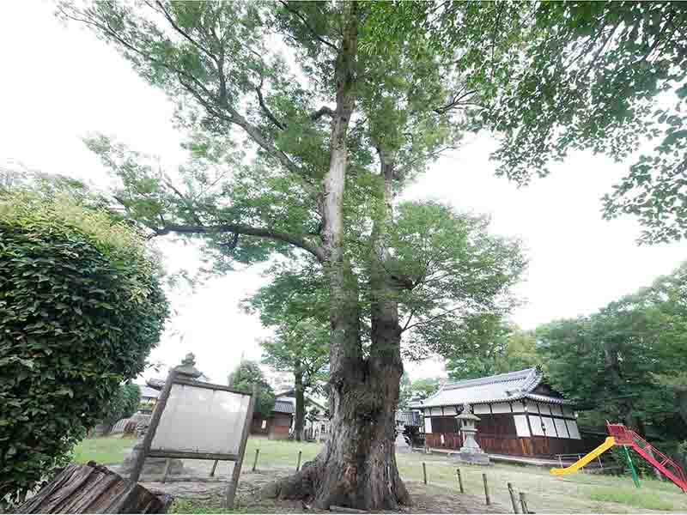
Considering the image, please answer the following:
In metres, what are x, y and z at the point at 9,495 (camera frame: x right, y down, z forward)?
(-3.09, 2.20, 2.91)

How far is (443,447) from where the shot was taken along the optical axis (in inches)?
829

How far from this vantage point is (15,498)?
9.29 feet

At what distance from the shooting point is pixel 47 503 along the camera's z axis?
228cm

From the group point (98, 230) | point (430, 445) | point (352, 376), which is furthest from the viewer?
point (430, 445)

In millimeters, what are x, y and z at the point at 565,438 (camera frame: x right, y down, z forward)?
(12367, 10071, 17578)

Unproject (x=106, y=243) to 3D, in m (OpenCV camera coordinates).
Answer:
(-2.76, -0.16, 3.67)

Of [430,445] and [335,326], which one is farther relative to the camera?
[430,445]

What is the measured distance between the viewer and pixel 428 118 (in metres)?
9.41

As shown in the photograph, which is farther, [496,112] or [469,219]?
[469,219]

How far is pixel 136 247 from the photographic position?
4098 millimetres

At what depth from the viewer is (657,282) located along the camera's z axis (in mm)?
17016

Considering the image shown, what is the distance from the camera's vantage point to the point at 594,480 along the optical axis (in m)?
11.8

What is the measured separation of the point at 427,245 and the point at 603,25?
325 cm

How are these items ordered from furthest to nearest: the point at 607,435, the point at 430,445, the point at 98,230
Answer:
the point at 430,445 → the point at 607,435 → the point at 98,230

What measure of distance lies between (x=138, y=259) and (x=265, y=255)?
494 cm

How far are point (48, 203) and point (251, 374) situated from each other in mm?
25104

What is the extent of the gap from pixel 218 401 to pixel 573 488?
1102 cm

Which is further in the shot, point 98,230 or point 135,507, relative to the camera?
point 98,230

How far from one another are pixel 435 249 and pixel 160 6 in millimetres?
9203

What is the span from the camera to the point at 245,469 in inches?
351

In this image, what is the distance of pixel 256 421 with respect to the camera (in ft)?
93.1

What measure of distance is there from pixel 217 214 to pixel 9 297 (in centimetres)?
440
